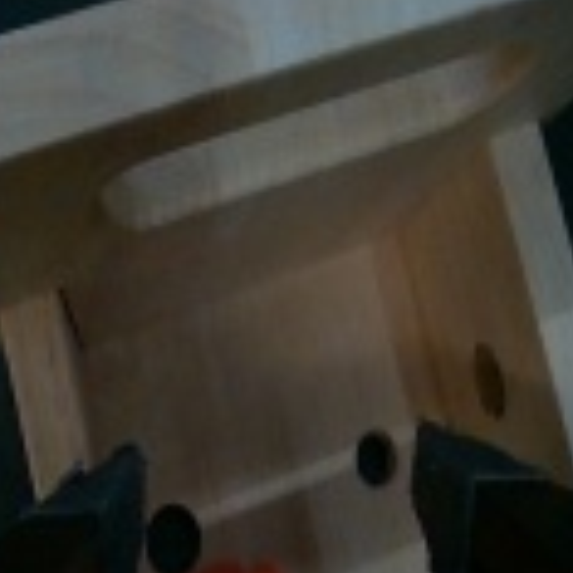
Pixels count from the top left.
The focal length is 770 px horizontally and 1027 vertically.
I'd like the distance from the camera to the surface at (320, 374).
Approximately 20.6 cm.
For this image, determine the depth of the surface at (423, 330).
21.0 cm from the camera.
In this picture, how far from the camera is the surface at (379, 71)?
Somewhere near 10.9 cm.
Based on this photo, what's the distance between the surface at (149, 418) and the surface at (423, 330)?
About 7.6 cm apart.
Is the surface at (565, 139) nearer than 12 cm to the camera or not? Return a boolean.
False
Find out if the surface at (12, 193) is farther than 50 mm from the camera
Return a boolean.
True
